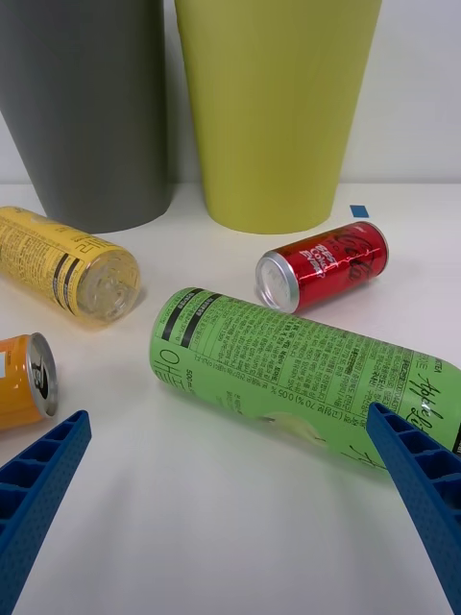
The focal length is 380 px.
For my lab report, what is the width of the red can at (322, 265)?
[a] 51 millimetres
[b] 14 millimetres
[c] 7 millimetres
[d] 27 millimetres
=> a
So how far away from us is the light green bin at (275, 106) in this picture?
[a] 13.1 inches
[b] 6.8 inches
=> a
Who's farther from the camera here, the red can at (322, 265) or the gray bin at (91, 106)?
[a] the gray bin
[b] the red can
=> a
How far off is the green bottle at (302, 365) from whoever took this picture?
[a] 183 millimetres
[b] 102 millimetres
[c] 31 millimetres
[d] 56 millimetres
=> a
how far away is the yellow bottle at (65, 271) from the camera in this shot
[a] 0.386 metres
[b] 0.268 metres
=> b
